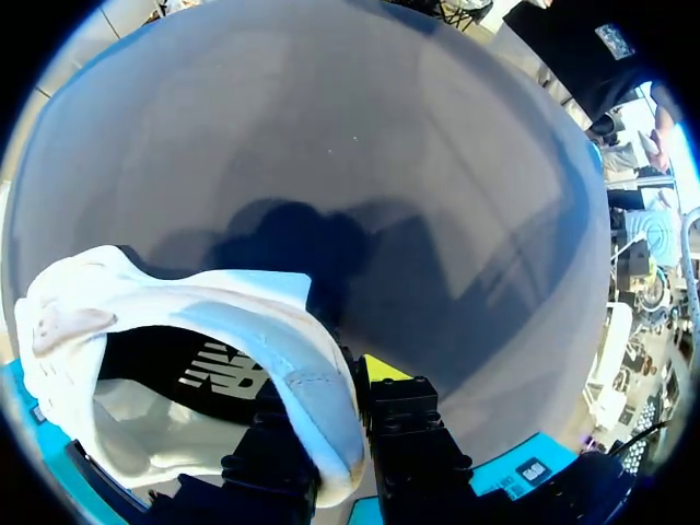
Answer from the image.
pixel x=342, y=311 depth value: 15.4 cm.
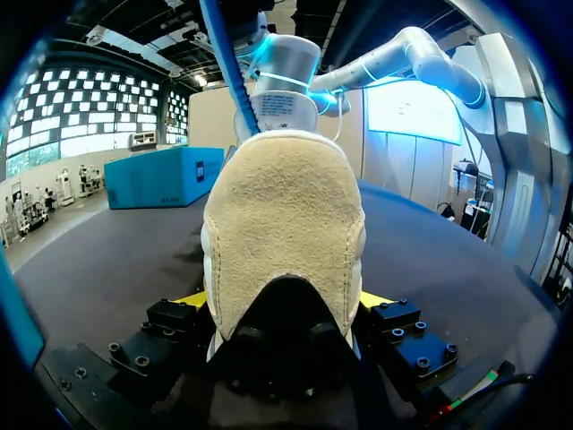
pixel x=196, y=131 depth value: 233.6 cm.
